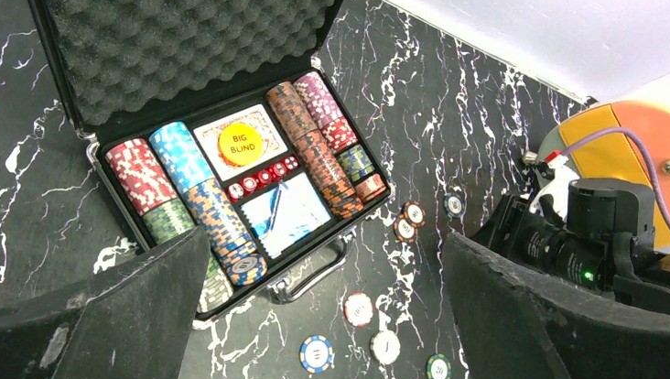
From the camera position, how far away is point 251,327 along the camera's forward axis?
42.3 centimetres

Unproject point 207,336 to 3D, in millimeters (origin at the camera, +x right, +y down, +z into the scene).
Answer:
(-130, 150, 400)

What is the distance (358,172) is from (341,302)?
160 millimetres

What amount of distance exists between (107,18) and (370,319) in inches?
16.27

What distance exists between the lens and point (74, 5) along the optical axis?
25.8 cm

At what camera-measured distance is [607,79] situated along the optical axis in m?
0.854

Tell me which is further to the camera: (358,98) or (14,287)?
(358,98)

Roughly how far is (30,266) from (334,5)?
406 mm

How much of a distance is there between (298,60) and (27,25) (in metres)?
0.290

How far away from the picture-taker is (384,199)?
1.675 feet

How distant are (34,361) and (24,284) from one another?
36.5 centimetres

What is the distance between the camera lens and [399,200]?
0.568 meters

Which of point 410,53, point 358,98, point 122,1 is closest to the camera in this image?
point 122,1

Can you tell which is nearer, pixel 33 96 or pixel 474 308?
pixel 474 308

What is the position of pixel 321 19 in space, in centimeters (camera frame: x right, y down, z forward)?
(-1.6, -20.0, 46.4)

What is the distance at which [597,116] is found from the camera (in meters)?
0.593

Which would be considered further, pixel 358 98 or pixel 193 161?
pixel 358 98

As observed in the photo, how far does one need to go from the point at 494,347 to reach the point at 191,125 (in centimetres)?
39.3

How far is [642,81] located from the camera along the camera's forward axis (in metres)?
0.849

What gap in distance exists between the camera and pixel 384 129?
0.593m

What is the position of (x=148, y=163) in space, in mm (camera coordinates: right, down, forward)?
(-178, -25, 375)

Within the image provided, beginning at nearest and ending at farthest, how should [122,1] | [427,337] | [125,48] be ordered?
[122,1], [125,48], [427,337]

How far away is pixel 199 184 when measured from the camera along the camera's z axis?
39.2 cm
